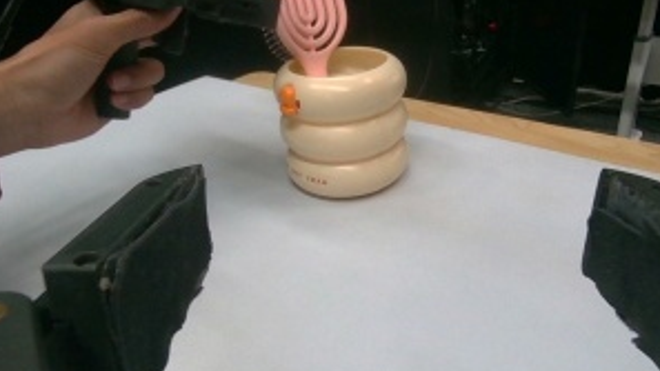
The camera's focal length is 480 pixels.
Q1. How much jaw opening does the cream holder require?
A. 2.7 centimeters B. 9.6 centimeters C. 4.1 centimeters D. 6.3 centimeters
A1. B.

